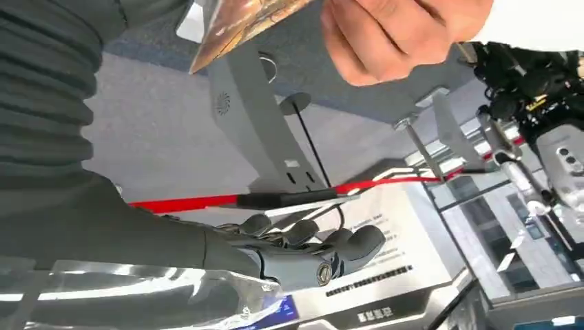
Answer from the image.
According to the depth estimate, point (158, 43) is 4.3 ft from the camera.
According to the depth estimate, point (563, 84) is 3.5 ft from the camera.
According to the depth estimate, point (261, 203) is 2.7 ft from the camera.
